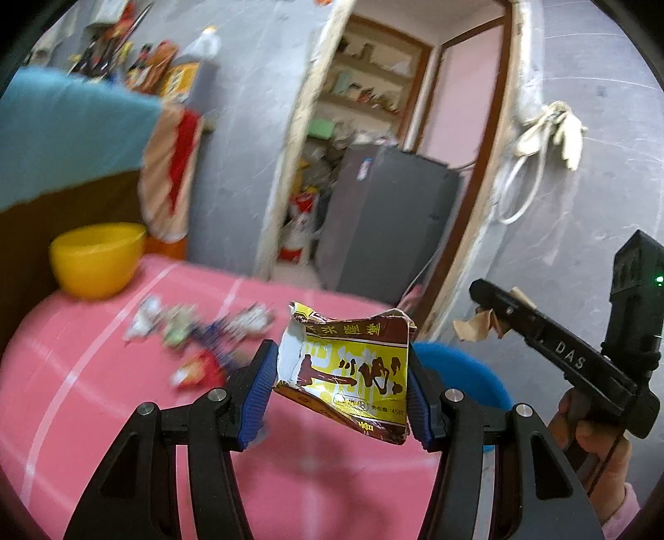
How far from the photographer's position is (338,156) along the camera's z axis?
1472mm

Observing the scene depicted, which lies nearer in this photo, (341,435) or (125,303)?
(341,435)

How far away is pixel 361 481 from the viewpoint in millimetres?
144

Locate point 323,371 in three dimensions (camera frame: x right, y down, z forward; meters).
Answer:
(-0.004, 0.040, 0.108)

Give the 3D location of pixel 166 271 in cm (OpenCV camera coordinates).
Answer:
(-23.9, -1.2, 31.0)

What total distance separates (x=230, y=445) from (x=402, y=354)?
7.0 cm

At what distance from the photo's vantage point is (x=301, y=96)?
559mm

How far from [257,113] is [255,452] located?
28.10 inches

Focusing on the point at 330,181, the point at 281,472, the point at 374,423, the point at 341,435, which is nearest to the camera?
the point at 374,423

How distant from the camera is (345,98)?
62.12 inches

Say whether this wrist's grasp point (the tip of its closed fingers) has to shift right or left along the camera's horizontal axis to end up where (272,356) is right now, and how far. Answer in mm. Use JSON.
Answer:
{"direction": "left", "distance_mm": 26}

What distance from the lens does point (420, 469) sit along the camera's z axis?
6.24 inches

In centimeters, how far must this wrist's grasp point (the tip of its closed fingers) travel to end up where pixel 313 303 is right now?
24.2

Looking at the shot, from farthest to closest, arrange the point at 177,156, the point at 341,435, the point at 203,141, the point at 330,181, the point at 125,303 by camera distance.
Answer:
the point at 330,181
the point at 203,141
the point at 177,156
the point at 125,303
the point at 341,435

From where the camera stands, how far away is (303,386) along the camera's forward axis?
0.104 metres

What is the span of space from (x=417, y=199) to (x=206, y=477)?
125.0cm

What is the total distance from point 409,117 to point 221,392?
215.0cm

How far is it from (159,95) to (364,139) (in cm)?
161.5

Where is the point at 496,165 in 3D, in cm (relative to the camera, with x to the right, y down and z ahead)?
(60.3, -42.4, 73.2)

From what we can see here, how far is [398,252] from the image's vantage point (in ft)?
4.076

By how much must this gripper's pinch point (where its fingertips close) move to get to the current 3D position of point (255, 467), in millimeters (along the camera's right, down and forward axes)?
(-54, 96, 5)

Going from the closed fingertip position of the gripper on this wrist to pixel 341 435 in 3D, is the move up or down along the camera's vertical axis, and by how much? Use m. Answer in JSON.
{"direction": "down", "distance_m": 0.094}

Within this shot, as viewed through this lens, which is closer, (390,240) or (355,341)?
(355,341)

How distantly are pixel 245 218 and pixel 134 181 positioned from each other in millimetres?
394

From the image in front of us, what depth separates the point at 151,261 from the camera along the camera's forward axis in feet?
1.041

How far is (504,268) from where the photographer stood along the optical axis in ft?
2.685

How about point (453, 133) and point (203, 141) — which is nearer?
point (203, 141)
